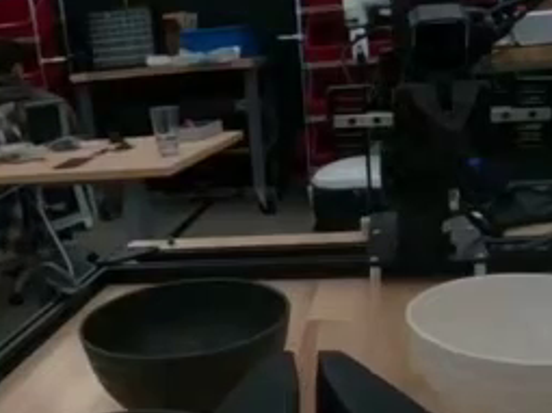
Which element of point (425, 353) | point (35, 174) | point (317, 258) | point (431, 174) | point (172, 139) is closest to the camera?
point (425, 353)

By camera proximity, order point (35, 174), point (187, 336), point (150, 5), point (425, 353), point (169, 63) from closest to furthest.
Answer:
1. point (425, 353)
2. point (187, 336)
3. point (35, 174)
4. point (169, 63)
5. point (150, 5)

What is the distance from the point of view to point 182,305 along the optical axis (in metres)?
0.56

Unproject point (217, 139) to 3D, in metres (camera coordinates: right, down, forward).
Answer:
(-0.215, -0.239, 2.580)

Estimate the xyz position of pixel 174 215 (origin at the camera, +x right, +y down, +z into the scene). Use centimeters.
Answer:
(-66.2, 6.2, 453.9)

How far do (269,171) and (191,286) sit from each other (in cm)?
425.0

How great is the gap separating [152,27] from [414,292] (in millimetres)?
4423

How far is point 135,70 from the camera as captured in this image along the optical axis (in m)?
4.60

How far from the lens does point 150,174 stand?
213.2cm

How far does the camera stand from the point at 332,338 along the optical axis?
24.39 inches

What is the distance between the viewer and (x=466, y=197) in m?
0.75

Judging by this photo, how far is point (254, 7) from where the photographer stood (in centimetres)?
480.2

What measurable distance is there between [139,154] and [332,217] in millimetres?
724

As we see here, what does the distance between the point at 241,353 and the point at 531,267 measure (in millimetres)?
461

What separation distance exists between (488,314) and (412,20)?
24.9cm

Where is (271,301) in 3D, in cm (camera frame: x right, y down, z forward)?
(-0.4, 7.1, 51.7)

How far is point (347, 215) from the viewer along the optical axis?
2.54 m

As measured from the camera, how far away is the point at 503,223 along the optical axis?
0.87m

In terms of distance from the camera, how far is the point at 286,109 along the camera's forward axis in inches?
189.22

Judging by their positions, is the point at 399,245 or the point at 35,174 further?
the point at 35,174

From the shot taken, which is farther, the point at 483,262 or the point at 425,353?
the point at 483,262

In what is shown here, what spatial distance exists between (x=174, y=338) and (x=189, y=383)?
0.516ft

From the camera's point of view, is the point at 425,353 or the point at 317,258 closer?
the point at 425,353
